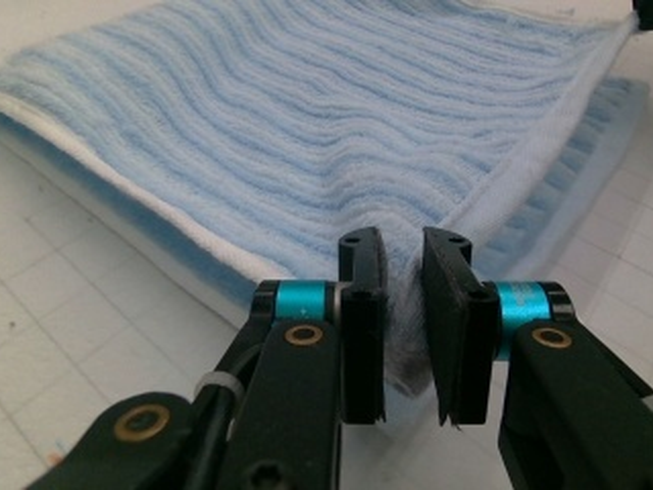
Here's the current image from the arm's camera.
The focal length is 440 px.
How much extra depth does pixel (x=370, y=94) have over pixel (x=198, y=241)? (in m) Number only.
0.089
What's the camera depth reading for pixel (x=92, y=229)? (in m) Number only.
0.178
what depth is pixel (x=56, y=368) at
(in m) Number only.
0.140
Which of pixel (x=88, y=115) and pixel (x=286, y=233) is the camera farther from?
pixel (x=88, y=115)
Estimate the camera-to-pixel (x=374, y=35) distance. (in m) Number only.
0.272
